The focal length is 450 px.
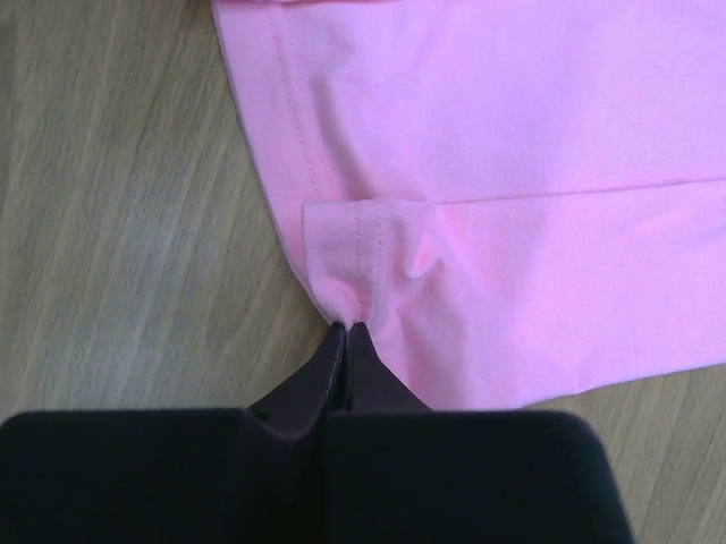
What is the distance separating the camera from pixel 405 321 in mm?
169

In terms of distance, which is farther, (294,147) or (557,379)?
(557,379)

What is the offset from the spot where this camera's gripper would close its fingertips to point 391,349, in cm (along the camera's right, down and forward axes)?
(1.5, 0.9, 2.0)

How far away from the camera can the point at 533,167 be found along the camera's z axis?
0.172m

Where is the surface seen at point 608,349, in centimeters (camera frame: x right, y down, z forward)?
(10.1, 3.1, 18.5)

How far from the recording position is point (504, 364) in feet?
0.573

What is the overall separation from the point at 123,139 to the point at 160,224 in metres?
0.031

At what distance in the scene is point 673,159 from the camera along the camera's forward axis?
180 millimetres

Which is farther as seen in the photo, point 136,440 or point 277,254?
point 277,254

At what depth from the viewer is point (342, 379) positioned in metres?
0.101

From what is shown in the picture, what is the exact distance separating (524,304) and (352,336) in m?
0.080

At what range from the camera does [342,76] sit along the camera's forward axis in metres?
0.156

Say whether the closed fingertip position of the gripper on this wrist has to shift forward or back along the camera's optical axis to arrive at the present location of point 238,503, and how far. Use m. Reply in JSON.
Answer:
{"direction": "back", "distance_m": 0.112}

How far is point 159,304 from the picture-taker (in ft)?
0.523

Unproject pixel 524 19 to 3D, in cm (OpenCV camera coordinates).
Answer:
(5.9, -9.5, 16.5)

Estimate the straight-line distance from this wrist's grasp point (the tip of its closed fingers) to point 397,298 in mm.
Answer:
26

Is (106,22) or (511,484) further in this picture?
(106,22)

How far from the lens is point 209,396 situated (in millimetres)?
166

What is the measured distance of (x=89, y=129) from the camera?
0.490 feet

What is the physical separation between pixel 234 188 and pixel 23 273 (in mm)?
77

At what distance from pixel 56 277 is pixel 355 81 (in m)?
0.124

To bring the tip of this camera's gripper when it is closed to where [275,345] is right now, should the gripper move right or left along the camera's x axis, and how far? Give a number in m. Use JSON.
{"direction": "left", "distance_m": 0.028}

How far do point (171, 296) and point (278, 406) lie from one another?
0.096 meters

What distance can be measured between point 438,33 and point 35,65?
5.37 inches

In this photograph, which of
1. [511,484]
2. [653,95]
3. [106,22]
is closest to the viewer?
[511,484]

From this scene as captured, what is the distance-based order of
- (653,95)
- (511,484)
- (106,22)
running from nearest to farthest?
(511,484), (106,22), (653,95)

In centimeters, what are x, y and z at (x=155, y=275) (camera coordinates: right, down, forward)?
(-7.4, 0.0, 15.8)
